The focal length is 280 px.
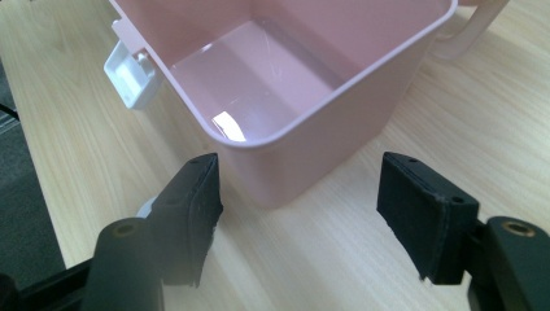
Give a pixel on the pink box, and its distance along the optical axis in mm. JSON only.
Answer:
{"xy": [311, 84], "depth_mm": 289}

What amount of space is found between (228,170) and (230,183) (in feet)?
0.041

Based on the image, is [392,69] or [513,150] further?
[513,150]

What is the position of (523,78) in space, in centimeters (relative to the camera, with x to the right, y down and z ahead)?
(24.1, -7.4, 27.1)

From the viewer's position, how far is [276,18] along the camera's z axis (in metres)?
0.332

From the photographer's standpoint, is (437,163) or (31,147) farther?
(31,147)

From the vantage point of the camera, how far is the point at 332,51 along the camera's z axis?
29.8 centimetres

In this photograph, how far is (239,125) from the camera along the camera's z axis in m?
0.277

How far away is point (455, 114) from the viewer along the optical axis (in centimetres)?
26.3

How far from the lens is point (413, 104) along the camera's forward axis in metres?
0.272

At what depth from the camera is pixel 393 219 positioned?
0.091 m

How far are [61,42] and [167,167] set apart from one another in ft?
0.829

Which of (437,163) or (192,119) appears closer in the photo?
(437,163)

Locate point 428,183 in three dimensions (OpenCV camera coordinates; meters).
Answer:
(0.043, 0.008, 0.077)

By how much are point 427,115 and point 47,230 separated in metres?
0.442

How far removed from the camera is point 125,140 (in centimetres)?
28.6

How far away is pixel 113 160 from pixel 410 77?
0.888 feet

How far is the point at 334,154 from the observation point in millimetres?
210
